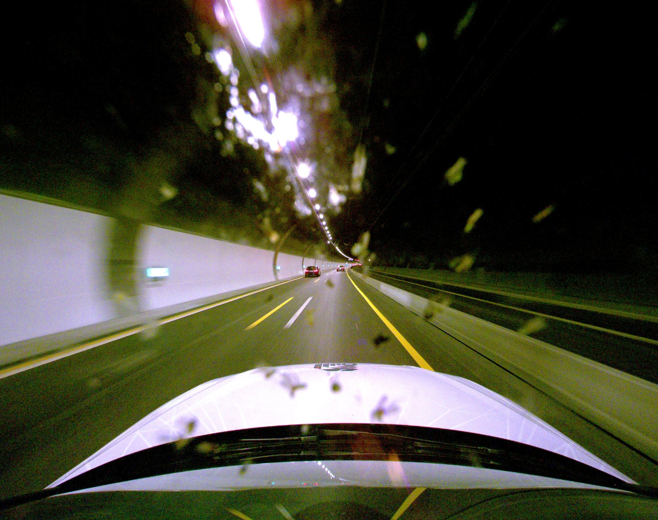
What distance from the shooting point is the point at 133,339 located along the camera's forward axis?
558cm

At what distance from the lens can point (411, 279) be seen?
86.2 feet

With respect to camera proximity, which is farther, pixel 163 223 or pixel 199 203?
pixel 199 203

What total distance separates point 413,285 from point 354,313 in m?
11.6

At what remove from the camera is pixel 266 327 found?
21.1ft

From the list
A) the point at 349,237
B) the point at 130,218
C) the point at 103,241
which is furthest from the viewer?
the point at 349,237

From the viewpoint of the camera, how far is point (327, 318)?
7471 millimetres

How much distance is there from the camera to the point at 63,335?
19.0 feet

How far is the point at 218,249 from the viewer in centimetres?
1520

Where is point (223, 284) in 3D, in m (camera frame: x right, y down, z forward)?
(-6.25, 1.45, 15.62)

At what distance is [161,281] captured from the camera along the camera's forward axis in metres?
10.4

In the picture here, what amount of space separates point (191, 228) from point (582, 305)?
50.8 feet

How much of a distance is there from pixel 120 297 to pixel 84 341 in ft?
10.8

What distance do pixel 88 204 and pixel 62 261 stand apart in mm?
1570

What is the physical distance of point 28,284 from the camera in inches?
234

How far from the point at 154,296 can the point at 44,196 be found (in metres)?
4.67

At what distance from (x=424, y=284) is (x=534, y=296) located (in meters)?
9.09

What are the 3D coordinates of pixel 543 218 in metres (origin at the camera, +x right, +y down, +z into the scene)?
(9.95, -1.88, 12.12)

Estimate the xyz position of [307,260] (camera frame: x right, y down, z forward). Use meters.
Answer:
(-4.35, 0.11, 54.76)

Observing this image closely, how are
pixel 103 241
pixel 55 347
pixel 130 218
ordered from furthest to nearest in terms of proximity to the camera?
pixel 130 218 > pixel 103 241 > pixel 55 347

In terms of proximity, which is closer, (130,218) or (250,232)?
(130,218)

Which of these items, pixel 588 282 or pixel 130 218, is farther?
pixel 588 282

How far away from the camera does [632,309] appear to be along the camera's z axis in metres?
7.75
